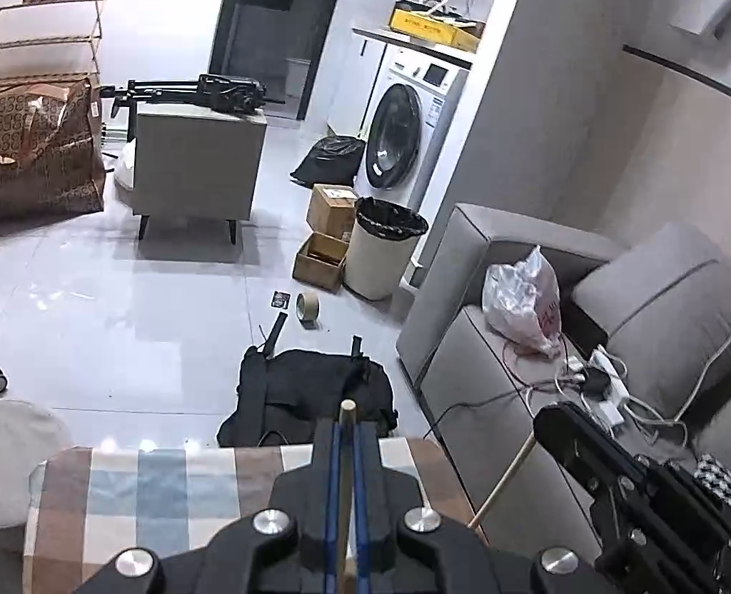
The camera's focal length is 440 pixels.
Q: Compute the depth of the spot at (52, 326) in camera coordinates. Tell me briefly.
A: Seen from the camera, the spot at (52, 326) lies at a depth of 101.9 centimeters.
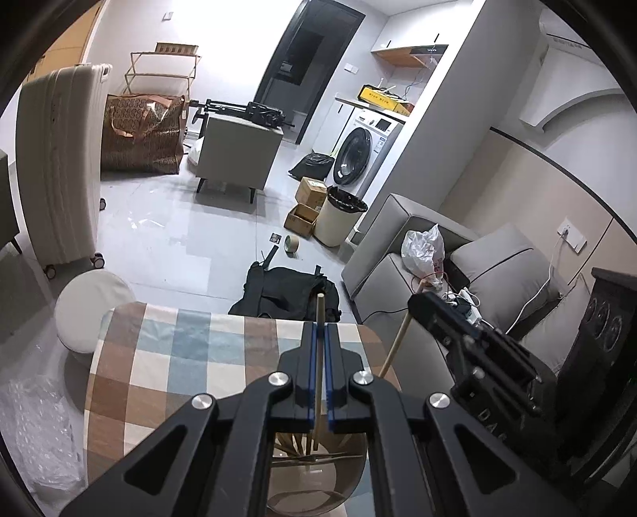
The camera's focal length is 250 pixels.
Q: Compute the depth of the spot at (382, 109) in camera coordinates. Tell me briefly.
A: Seen from the camera, the spot at (382, 109) lies at a depth of 151.6 centimeters.
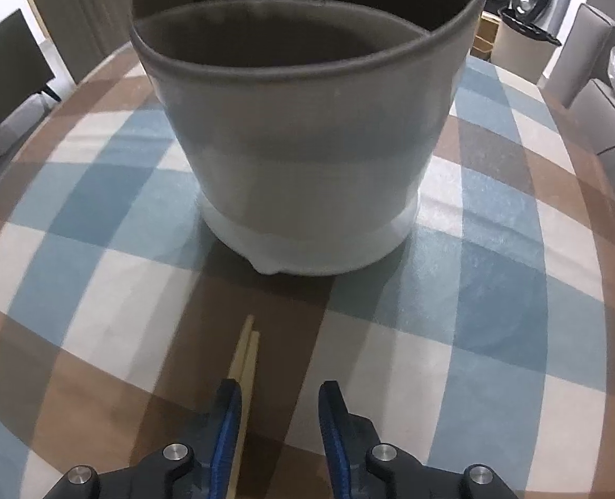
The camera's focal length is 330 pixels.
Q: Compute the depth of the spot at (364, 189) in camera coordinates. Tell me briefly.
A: Seen from the camera, the spot at (364, 189) lies at a depth of 10.3 centimeters.
